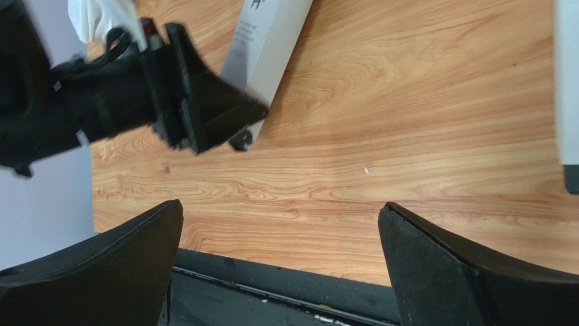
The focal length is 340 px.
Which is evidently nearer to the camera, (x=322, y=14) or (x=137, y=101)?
(x=137, y=101)

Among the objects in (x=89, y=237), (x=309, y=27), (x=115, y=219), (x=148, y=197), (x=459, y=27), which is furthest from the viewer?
(x=89, y=237)

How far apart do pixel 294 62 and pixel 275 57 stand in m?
0.04

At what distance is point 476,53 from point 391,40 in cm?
6.4

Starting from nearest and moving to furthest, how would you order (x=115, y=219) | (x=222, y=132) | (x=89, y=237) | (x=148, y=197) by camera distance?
(x=222, y=132), (x=148, y=197), (x=115, y=219), (x=89, y=237)

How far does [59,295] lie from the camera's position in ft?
0.22

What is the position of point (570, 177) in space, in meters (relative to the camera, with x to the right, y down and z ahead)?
(0.141, 0.008, 0.172)

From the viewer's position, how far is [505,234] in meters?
0.22

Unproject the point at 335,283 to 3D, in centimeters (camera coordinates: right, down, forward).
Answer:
(4.1, 11.1, 30.8)

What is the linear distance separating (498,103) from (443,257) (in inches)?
6.75

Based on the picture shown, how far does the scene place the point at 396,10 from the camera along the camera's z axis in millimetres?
266

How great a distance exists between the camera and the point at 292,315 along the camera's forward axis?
0.34m

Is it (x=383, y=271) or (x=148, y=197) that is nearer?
(x=383, y=271)

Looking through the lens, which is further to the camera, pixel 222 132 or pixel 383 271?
pixel 222 132

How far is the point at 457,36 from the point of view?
0.24m

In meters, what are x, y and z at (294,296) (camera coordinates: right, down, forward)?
(0.005, 0.137, 0.344)

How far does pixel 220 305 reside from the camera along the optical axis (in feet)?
1.36

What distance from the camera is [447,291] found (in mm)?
88

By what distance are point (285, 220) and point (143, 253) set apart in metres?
0.24

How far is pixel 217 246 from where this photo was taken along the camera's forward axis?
423 mm

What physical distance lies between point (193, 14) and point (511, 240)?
0.44m

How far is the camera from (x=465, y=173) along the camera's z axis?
0.23 m

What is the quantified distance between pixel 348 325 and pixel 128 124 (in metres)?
0.25
